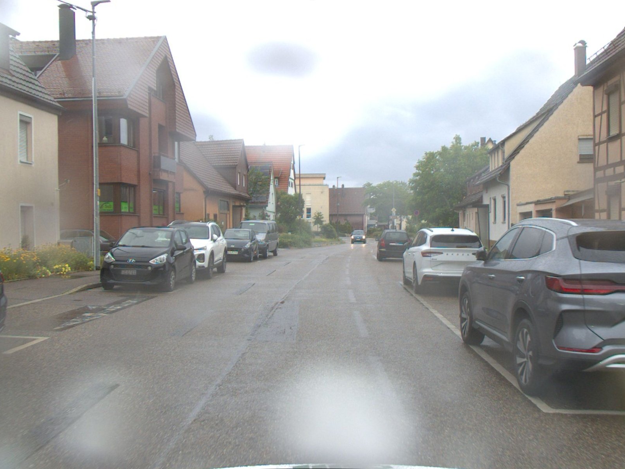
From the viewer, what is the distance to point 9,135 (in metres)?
19.5

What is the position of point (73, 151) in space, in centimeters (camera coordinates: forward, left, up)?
(2882, 1096, 363)

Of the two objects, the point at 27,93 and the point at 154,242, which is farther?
the point at 27,93

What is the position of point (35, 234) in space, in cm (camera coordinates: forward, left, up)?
(2098, 924, 0)

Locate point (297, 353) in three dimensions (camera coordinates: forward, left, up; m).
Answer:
(8.00, 0.20, -1.44)

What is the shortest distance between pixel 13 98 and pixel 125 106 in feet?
28.2

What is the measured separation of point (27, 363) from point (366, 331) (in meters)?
4.99

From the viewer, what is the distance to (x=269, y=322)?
35.5ft

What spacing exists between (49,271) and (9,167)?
4.21 m

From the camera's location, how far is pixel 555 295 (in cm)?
569

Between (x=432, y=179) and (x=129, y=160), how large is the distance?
34.2 m

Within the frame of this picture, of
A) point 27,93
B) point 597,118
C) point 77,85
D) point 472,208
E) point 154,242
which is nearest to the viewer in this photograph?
point 154,242

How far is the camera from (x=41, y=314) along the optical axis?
10.9 meters

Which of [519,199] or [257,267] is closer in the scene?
[257,267]

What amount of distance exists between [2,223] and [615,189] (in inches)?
705

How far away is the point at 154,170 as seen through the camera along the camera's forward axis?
32470 millimetres

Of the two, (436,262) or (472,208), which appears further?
(472,208)

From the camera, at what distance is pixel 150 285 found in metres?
14.6

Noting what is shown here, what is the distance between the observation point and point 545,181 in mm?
30917

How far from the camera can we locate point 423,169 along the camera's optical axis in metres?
58.7

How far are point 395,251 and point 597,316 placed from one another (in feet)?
90.8

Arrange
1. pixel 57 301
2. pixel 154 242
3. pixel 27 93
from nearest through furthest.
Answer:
1. pixel 57 301
2. pixel 154 242
3. pixel 27 93

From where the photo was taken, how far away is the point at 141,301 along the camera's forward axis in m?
13.2
